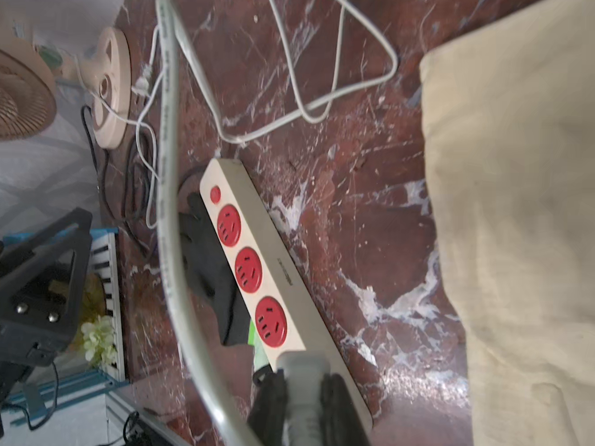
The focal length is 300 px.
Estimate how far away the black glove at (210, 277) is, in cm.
34.3
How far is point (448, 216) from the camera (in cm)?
16.1
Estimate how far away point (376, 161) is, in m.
0.202
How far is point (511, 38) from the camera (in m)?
0.142
